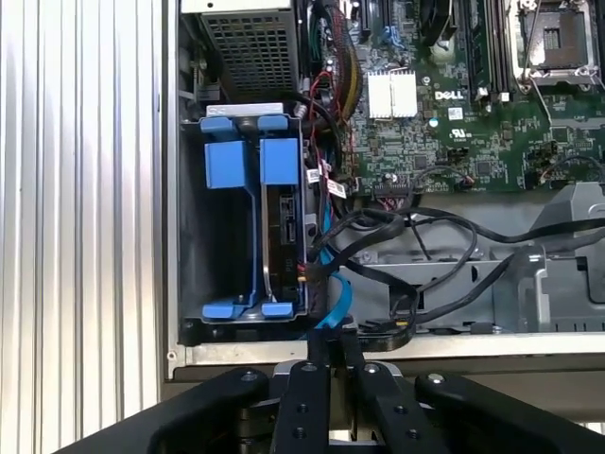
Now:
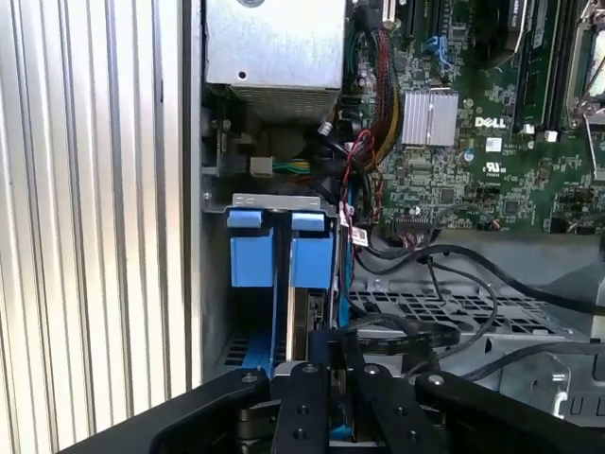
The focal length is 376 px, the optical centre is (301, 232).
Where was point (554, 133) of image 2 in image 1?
[506, 94]
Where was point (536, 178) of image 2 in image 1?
[501, 139]
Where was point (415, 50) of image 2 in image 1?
[373, 43]
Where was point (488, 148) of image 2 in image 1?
[451, 117]
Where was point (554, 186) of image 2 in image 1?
[520, 146]
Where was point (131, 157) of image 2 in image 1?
[131, 155]
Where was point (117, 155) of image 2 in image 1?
[118, 154]
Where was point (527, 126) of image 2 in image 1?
[480, 89]
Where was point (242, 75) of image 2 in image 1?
[210, 5]
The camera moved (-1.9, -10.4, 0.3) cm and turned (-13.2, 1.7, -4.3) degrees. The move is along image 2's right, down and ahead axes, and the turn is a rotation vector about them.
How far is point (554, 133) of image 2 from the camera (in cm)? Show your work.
Match in image 1: (506, 94)
Lens distortion: small
With the camera's turn undone = (506, 94) rotated by (13.2, -1.7, 4.3) degrees = (529, 6)
Shift in y = 6 - 133 = -127 px
Pixels from centre = 6 - 232 = -226 px
Depth = (focal length * move down - pixels from centre * move ahead) / shift = (376 * (-10.4) - (-226) * 0.3) / (-127) = (-3910.4 - (-67.8)) / (-127) = -3842.6 / (-127) = 30.3 cm
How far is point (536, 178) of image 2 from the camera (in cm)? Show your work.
Match in image 1: (501, 139)
Lens distortion: small
With the camera's turn undone = (501, 139) rotated by (13.2, -1.7, 4.3) degrees = (513, 59)
Shift in y = 59 - 178 = -119 px
Pixels from centre = 59 - 232 = -173 px
Depth = (focal length * move down - pixels from centre * move ahead) / shift = (376 * (-10.4) - (-173) * 0.3) / (-119) = (-3910.4 - (-51.9)) / (-119) = -3858.5 / (-119) = 32.4 cm
